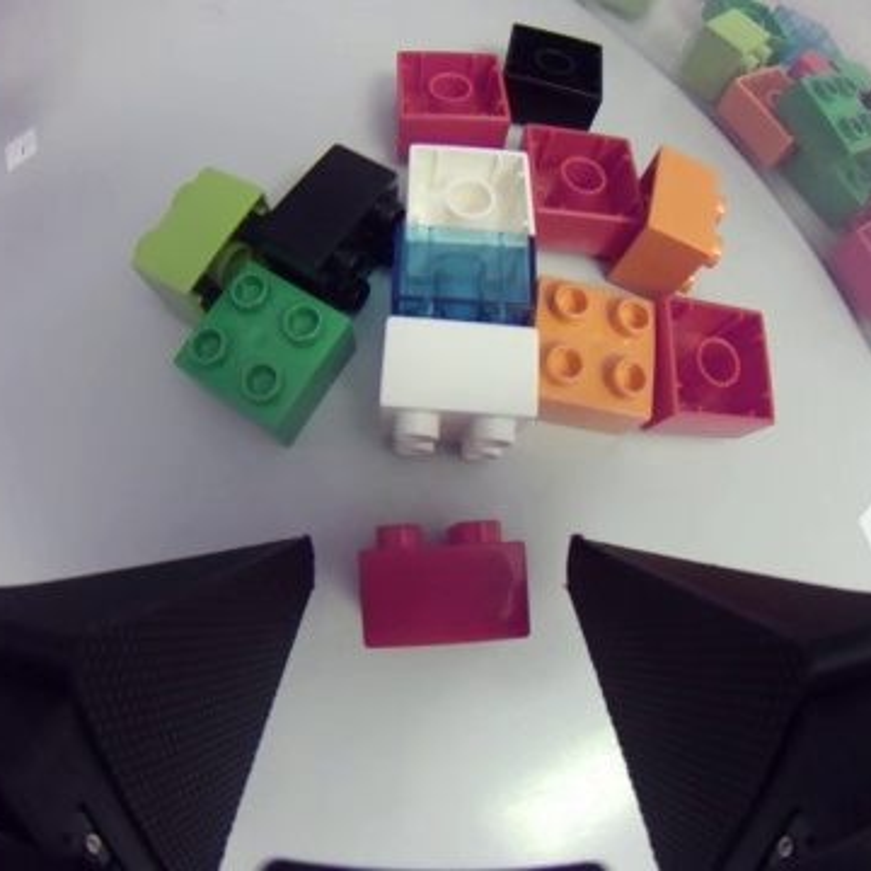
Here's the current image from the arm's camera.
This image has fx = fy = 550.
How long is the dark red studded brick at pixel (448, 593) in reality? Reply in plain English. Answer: The longest side of the dark red studded brick at pixel (448, 593) is approximately 3.1 cm.
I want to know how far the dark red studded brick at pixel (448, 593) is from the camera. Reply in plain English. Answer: Along the camera's viewing axis, the dark red studded brick at pixel (448, 593) is 9.9 cm out.
